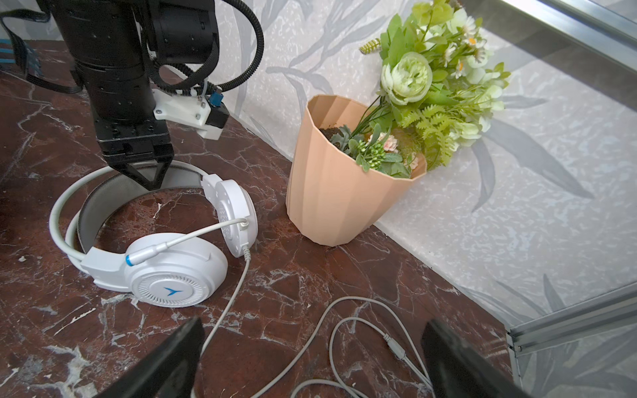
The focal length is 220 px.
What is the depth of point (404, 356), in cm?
32.2
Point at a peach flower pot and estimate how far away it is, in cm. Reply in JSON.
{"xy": [339, 198], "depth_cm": 30.4}
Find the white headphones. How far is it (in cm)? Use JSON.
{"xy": [171, 267], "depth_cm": 20.7}
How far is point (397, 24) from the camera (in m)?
0.31
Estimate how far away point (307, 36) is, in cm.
44.1
